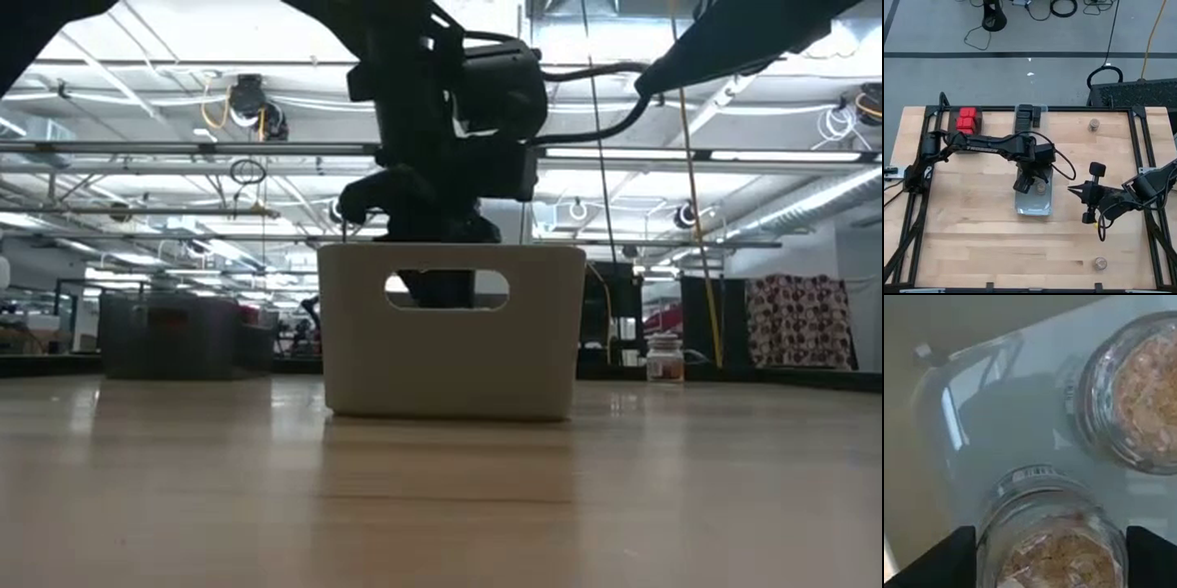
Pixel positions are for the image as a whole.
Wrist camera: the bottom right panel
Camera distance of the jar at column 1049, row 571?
Roughly 3.4 in.
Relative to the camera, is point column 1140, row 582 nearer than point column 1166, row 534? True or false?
true
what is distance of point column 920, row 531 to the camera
5.2 in or so.
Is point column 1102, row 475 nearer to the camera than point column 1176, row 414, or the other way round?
It looks like point column 1176, row 414 is nearer.
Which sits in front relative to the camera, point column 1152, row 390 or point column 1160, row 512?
Point column 1152, row 390 is closest.
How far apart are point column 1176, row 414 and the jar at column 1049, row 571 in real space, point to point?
I get 1.8 in.
